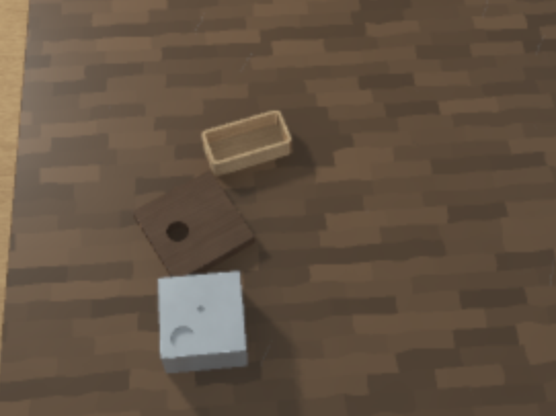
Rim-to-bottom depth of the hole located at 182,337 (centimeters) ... 0.4
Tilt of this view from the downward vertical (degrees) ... 27
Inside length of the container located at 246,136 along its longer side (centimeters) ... 9.1
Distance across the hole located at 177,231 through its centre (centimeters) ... 2.5
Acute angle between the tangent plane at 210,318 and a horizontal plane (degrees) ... 2
